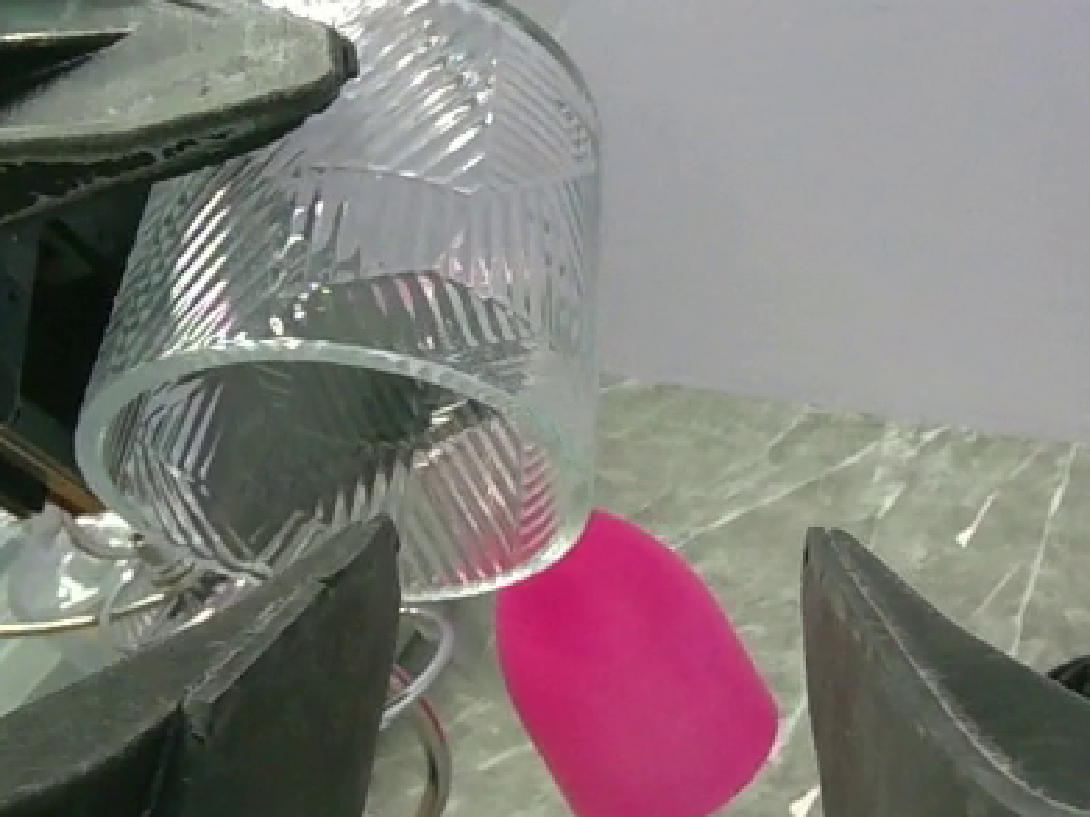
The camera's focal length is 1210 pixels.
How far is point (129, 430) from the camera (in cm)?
16.2
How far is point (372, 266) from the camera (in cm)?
15.4
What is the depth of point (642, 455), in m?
0.880
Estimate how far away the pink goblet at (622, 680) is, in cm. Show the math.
Actual size ≈ 7.5 cm
Edge pixels: (530, 734), (728, 620)
Apparent size = √((728 − 530)² + (734 − 620)²) = 228 px
Distance = focal length × actual size / apparent size = 1210 × 7.5 / 228 = 39.8 cm
